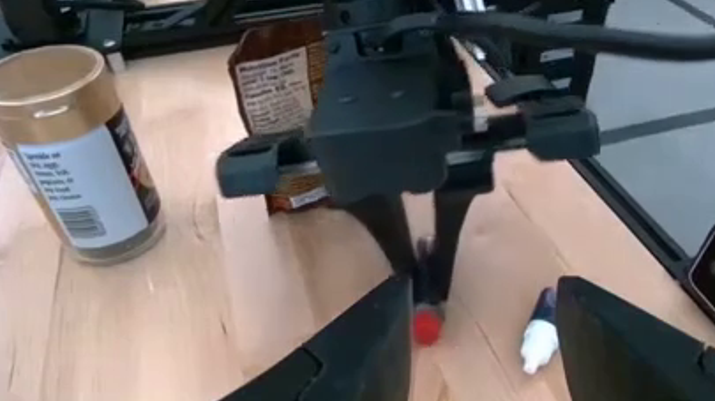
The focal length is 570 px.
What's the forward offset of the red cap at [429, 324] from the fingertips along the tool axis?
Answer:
161 mm ahead.
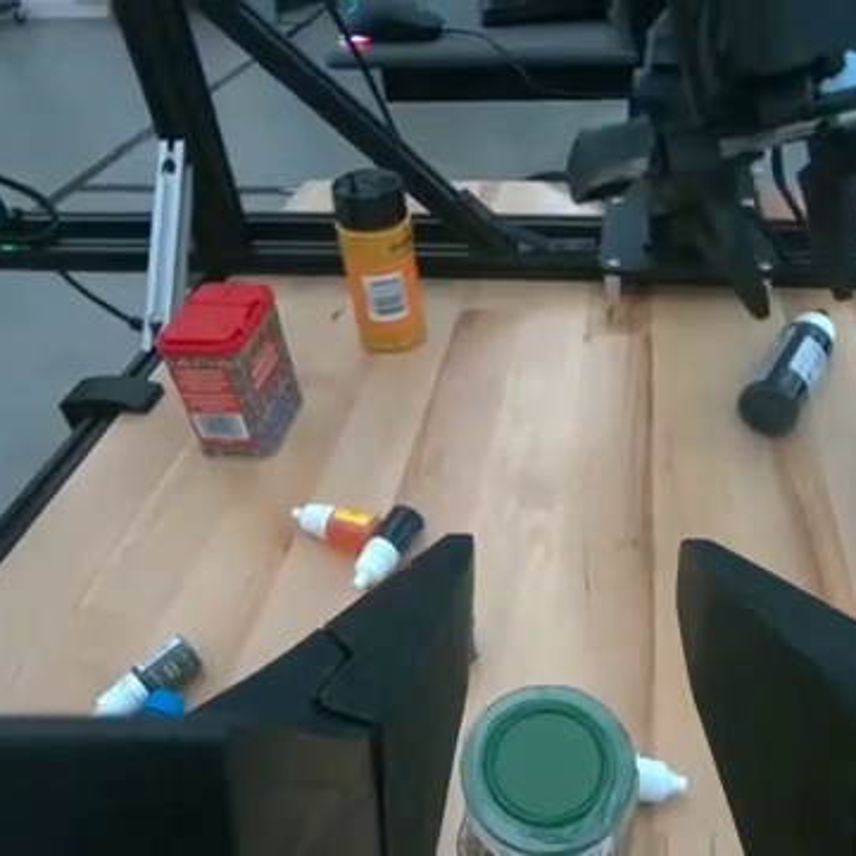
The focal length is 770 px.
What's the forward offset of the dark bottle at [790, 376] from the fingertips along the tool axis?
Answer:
329 mm ahead.
